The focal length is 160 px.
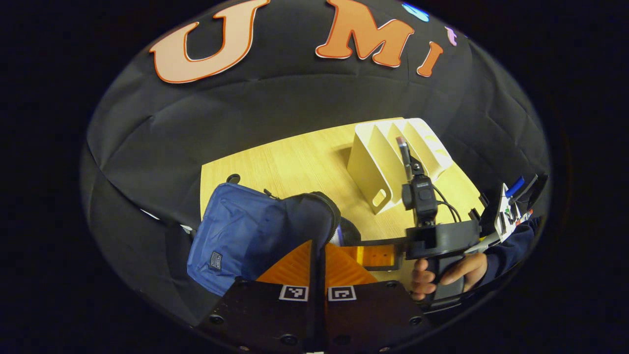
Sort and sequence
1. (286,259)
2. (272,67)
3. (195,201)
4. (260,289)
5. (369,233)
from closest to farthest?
(260,289), (286,259), (272,67), (369,233), (195,201)

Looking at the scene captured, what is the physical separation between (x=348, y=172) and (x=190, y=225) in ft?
2.757

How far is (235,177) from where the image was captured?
54.1 centimetres

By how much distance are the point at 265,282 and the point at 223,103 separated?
512 mm

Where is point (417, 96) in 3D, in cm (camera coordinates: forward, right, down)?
(57.1, 54.0, -49.8)

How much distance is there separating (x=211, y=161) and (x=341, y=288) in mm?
699

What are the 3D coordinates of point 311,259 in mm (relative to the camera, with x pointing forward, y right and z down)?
(107, -2, 69)

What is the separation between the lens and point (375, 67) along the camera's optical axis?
1.308 feet

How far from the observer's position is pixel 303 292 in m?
0.064

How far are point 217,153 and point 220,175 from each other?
0.346 ft

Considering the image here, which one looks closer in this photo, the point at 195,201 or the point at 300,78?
the point at 300,78

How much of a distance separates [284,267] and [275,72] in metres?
0.488

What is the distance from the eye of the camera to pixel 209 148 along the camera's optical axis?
0.501 metres

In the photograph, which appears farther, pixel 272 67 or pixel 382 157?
pixel 382 157

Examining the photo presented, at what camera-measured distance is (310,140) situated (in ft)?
2.145

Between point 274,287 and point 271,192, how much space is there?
1.503 ft

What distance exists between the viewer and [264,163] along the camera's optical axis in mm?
578

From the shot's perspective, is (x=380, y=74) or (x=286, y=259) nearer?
(x=286, y=259)

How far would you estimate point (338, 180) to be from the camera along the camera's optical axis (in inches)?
21.41

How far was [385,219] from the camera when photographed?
17.90 inches

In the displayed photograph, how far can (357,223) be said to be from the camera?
17.74 inches

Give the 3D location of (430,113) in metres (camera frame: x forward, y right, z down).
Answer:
(0.649, 0.681, -0.448)

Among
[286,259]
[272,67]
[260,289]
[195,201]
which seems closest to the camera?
[260,289]
